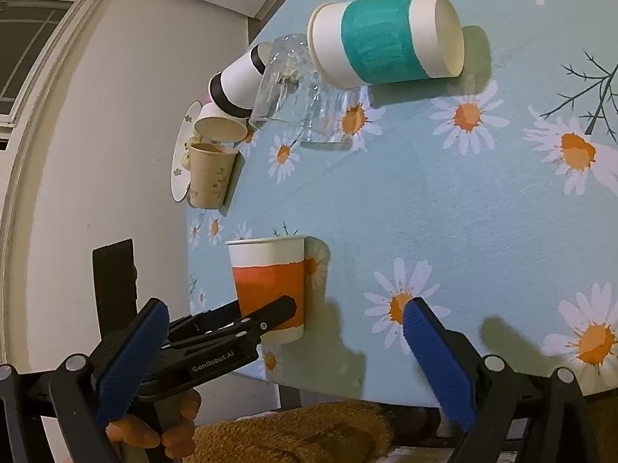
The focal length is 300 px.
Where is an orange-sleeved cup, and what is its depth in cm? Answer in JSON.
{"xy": [267, 267], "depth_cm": 23.8}
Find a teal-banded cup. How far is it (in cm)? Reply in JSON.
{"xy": [387, 39], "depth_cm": 14.2}
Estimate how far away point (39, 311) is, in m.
0.56
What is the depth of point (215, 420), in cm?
72.4
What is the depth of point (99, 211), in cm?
73.9
